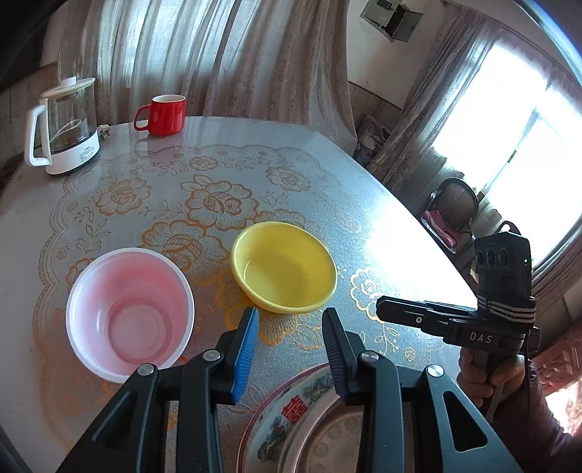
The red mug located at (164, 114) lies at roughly 0.352 m from the camera.
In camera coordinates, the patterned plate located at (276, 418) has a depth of 0.131 m.
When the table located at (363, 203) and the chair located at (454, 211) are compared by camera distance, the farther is the chair.
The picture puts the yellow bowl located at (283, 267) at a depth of 0.269 m.
